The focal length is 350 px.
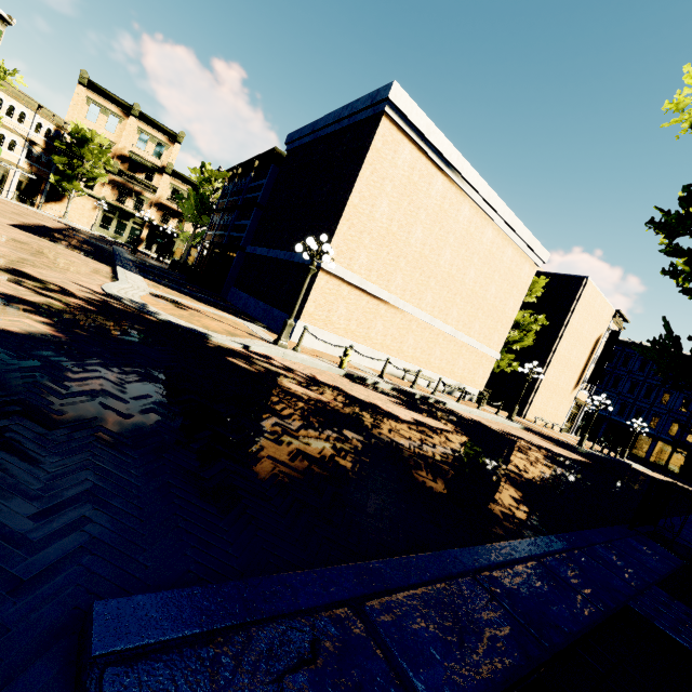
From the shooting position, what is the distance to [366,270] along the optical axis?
48.6 feet

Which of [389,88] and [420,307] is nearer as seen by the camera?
[389,88]

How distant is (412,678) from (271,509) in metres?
1.44

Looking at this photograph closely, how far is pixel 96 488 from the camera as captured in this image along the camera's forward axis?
220cm

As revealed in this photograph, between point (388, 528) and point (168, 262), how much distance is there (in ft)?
160

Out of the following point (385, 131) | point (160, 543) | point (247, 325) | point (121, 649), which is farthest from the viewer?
point (385, 131)

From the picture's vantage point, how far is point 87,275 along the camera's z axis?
990 centimetres

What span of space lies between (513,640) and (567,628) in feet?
2.32

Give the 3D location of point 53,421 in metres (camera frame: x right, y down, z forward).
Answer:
(-2.28, 0.59, 2.70)

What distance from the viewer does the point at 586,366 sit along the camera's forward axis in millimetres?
30562

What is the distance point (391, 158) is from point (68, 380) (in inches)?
549

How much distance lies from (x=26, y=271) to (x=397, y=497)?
8619 mm

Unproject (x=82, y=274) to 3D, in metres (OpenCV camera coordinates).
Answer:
(-7.44, -2.03, 9.77)

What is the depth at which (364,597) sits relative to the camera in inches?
79.9

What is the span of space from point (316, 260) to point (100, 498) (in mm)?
9099

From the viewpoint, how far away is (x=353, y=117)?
1491 centimetres

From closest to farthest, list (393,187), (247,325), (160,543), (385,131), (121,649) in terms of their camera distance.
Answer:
1. (121,649)
2. (160,543)
3. (247,325)
4. (385,131)
5. (393,187)

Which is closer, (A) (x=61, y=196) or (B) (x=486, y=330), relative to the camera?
(B) (x=486, y=330)

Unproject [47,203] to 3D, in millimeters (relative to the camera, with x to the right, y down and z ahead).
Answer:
(-33158, -15770, 38375)

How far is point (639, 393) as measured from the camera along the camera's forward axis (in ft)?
139

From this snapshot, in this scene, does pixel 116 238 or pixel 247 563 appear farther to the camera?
pixel 116 238

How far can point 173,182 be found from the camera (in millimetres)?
44281

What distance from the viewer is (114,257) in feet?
59.4
